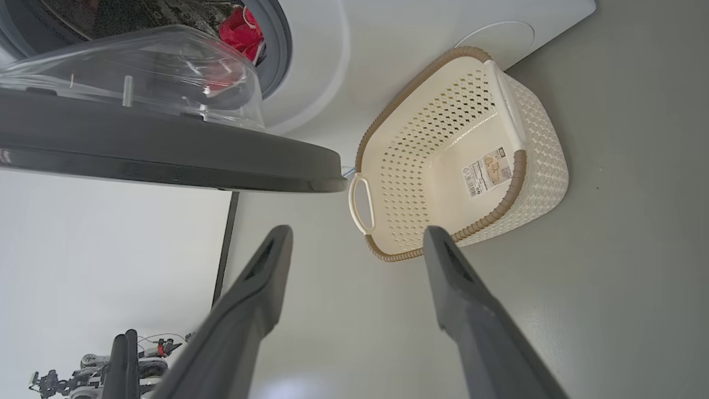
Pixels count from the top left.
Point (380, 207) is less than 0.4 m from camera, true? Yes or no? No.
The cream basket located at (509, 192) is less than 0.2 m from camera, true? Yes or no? No.
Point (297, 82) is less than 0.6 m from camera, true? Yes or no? Yes.
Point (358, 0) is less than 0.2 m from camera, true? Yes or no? No.
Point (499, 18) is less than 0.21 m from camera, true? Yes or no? No.
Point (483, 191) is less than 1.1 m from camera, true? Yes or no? Yes.
